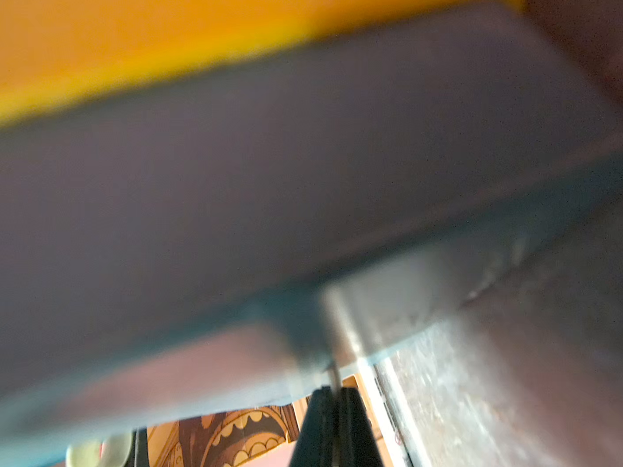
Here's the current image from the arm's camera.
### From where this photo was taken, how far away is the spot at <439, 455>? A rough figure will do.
15 centimeters

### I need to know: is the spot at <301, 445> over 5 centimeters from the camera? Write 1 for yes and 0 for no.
1

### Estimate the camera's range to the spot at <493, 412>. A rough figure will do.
8 centimeters

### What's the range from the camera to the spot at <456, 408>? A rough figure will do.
11 centimeters

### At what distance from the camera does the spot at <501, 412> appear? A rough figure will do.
8 centimeters

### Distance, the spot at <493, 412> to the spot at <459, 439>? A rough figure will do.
5 centimeters

